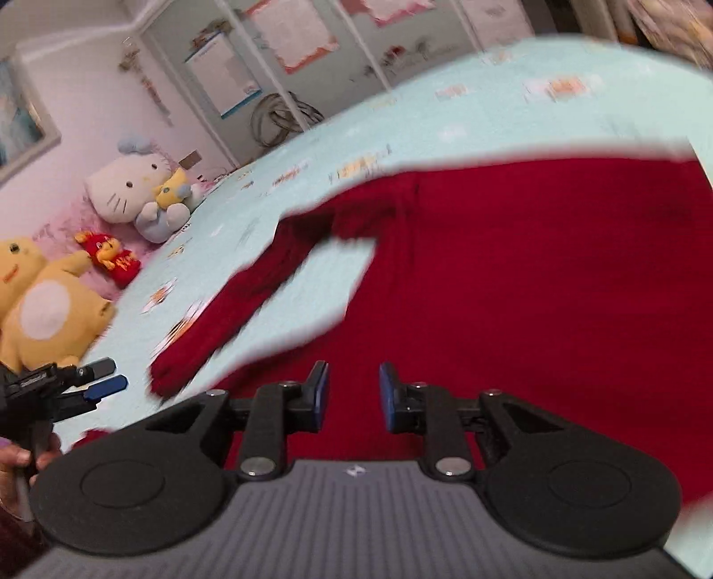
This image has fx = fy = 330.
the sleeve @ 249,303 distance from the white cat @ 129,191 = 133 cm
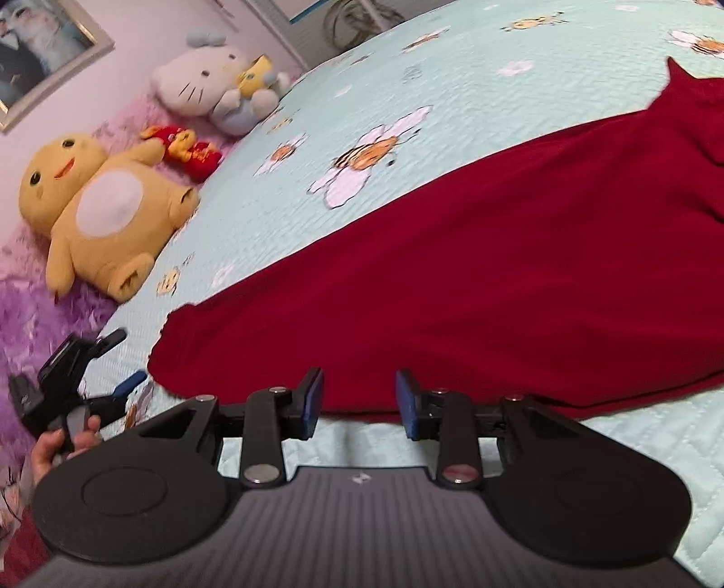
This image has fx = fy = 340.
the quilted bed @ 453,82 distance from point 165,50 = 186 cm
